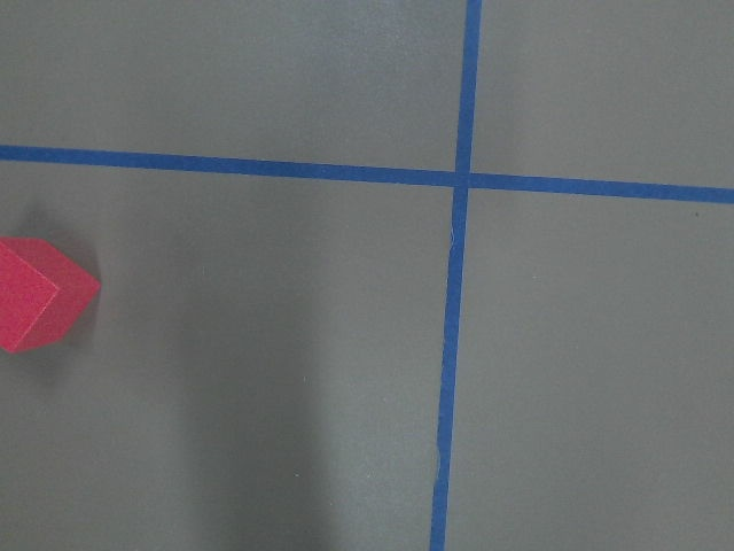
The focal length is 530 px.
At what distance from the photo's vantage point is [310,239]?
0.359m

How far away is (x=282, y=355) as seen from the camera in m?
0.362

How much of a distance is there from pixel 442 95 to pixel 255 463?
28.1 centimetres

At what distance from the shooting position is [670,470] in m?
0.367

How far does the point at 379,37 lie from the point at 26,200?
26.2 centimetres

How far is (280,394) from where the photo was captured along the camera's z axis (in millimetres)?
363

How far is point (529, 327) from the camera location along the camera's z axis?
1.191 ft

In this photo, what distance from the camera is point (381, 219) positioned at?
359 mm

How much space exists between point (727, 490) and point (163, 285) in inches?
16.40

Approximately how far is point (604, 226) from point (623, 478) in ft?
0.574

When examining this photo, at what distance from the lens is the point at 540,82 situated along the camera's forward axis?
14.04 inches

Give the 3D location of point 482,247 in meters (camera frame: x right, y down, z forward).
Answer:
(0.078, -0.018, 0.361)

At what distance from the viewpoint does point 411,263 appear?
361mm

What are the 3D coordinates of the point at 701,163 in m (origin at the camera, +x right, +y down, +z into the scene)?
(0.228, -0.075, 0.359)

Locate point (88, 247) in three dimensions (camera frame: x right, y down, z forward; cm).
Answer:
(-18.9, -1.8, 35.8)

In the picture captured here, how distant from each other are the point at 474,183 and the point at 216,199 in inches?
6.89

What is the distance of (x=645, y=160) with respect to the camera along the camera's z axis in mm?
359
